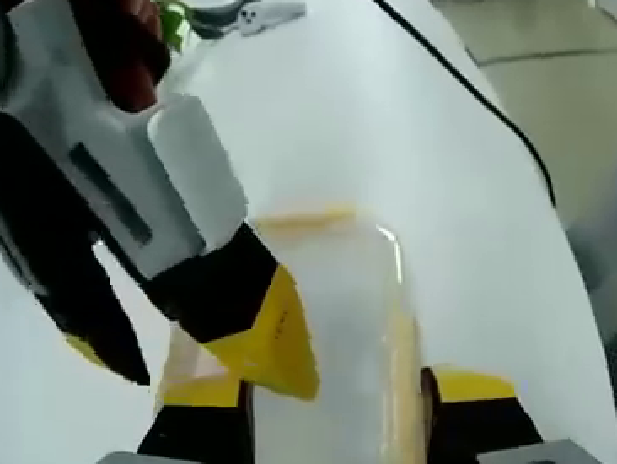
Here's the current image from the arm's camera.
Along the viewing direction, how far away is the point at (191, 66), in mm?
Maybe 608 millimeters.
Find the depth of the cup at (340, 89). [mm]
No cup in view, so I can't say.
